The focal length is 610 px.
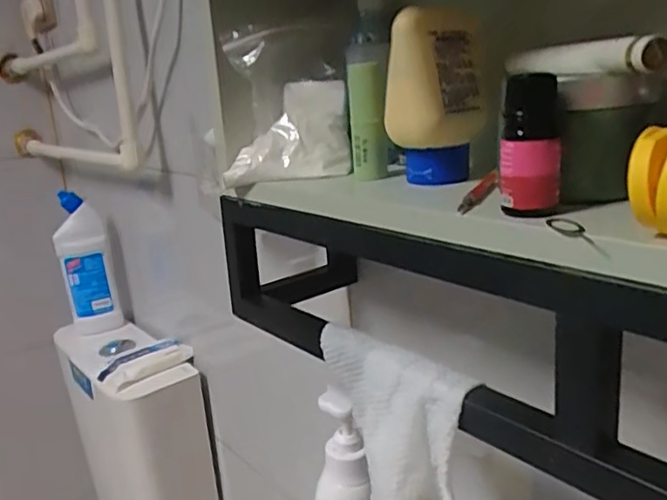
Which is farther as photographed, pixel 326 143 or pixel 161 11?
pixel 161 11

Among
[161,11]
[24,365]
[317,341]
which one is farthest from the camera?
[24,365]

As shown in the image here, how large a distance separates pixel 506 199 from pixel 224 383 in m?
0.712

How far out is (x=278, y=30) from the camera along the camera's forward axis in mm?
435

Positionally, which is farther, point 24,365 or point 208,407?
point 24,365

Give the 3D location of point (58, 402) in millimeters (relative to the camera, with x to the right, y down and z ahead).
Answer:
(-635, 352, 1370)

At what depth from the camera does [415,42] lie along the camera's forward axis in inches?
12.98

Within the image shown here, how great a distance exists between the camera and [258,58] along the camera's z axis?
1.441 feet

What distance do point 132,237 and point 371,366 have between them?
79.5cm

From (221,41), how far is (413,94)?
0.169m

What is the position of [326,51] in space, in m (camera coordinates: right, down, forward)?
(-0.006, -0.161, 0.491)

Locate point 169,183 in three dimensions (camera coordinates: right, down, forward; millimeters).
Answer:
(-236, -96, 862)

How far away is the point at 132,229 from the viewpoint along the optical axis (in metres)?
1.049

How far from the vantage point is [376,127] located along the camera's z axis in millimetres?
383

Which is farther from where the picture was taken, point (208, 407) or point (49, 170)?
point (49, 170)

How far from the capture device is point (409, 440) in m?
0.333

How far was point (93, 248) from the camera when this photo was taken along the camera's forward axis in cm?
104.0

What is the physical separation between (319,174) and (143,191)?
24.92 inches

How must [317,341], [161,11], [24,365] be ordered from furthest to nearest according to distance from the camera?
1. [24,365]
2. [161,11]
3. [317,341]

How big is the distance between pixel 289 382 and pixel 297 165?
21.64 inches

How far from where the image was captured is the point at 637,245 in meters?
0.224

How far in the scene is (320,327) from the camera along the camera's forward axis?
41.3cm

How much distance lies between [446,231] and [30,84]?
112.5 cm
